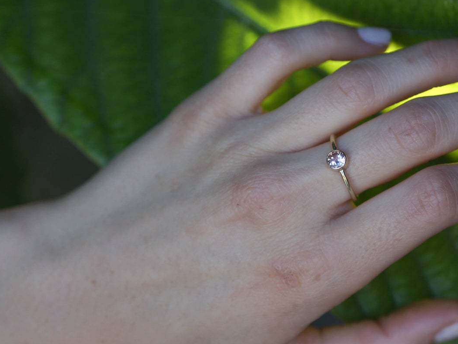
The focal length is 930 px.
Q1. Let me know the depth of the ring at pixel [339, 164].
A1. approx. 24.2 cm

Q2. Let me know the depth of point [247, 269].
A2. approx. 24.8 cm

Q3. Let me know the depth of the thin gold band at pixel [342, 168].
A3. approx. 24.2 cm

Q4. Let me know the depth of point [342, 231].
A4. approx. 24.3 cm

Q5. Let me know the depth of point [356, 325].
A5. approx. 27.2 cm

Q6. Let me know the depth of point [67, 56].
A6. approx. 26.4 cm

